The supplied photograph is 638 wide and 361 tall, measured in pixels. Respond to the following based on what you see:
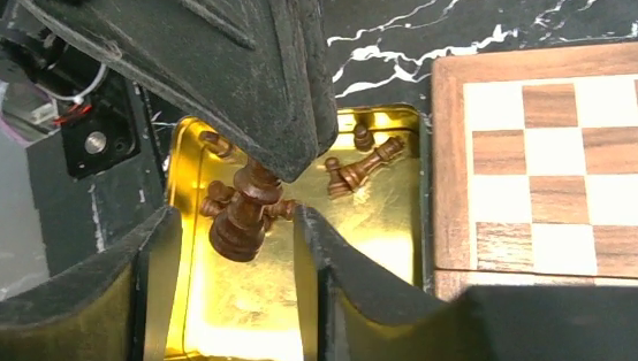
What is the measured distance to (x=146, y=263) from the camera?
11.4cm

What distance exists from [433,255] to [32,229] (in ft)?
1.093

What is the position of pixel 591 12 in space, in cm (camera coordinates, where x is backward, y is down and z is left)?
(-35.8, -11.6, -18.5)

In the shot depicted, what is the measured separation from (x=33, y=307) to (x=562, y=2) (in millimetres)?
390

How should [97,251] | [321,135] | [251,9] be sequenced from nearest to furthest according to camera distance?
[251,9]
[321,135]
[97,251]

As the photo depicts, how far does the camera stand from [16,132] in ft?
1.455

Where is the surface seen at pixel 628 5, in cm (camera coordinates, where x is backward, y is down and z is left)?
(-35.5, -11.9, -20.7)

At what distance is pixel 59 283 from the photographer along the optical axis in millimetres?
84

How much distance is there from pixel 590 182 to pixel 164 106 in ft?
1.032

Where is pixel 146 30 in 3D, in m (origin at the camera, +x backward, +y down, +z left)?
(-0.116, -0.036, 0.042)

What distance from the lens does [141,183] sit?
0.402 m

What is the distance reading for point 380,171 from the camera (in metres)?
0.356

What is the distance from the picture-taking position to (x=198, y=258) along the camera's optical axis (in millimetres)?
368

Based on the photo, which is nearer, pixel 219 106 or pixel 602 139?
pixel 219 106

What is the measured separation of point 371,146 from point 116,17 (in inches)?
10.18

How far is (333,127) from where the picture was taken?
13.8 cm

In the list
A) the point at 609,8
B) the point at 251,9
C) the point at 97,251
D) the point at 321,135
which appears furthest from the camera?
the point at 97,251

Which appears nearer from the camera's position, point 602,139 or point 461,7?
point 602,139

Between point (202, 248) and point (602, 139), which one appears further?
point (202, 248)

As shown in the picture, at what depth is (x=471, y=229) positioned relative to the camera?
0.314 meters

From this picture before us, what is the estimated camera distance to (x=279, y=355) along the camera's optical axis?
33.8cm

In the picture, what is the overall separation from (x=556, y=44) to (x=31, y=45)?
36.9 cm

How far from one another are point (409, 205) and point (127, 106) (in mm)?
252
